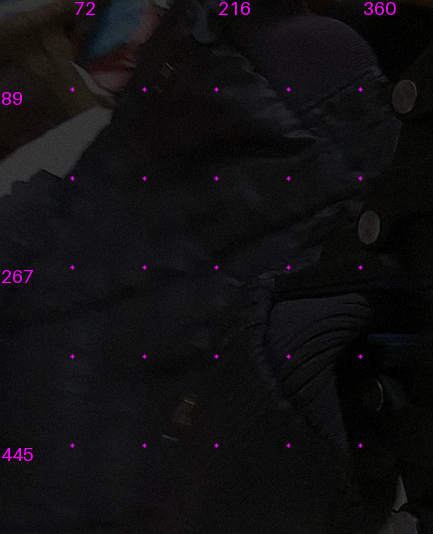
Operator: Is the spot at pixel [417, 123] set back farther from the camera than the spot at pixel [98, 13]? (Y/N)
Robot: N.
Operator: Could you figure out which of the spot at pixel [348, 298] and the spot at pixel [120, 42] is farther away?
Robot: The spot at pixel [120, 42] is deeper.
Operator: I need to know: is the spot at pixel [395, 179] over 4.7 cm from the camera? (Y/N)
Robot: Y.
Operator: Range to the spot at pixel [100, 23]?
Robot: Roughly 127.0 cm.
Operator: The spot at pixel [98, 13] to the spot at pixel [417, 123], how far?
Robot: It's about 155.5 cm.
